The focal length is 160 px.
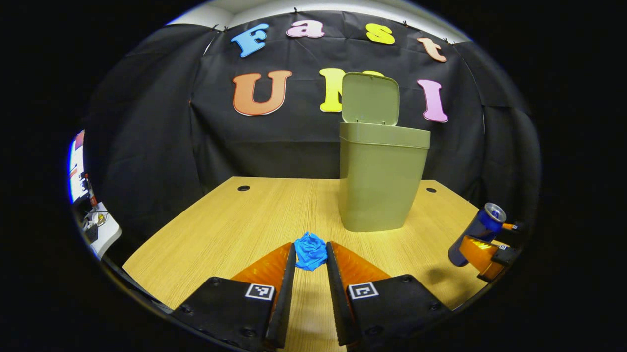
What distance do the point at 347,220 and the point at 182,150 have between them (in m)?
0.878

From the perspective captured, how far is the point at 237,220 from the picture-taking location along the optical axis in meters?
0.396

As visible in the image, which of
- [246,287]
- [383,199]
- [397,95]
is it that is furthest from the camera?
[397,95]

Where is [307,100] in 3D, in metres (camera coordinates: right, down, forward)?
(-0.029, -0.424, 0.699)

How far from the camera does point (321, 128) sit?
73.6 cm

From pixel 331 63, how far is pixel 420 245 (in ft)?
3.188

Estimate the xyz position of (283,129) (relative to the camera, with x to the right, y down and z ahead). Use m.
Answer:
(-0.145, -0.253, 0.727)

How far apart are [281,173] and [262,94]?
0.474 metres

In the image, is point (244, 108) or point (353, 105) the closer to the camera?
point (353, 105)

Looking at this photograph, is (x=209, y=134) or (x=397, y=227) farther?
(x=209, y=134)

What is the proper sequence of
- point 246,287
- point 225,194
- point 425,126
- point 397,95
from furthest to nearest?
1. point 425,126
2. point 225,194
3. point 397,95
4. point 246,287

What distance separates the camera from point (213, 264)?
0.728ft

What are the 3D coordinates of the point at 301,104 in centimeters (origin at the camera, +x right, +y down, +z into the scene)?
(-5.7, -39.9, 70.1)

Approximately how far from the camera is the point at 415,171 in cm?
29.5

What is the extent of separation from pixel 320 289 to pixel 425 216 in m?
0.398

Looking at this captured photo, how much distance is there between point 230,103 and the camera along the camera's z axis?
660mm

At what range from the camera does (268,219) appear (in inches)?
16.32

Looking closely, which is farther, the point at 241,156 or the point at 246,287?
the point at 241,156

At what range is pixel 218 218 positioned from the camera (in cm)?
39.3

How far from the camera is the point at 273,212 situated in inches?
18.07

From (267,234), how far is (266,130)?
0.566 meters

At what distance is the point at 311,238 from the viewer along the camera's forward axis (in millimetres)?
138

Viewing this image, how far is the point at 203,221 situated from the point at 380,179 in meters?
0.485
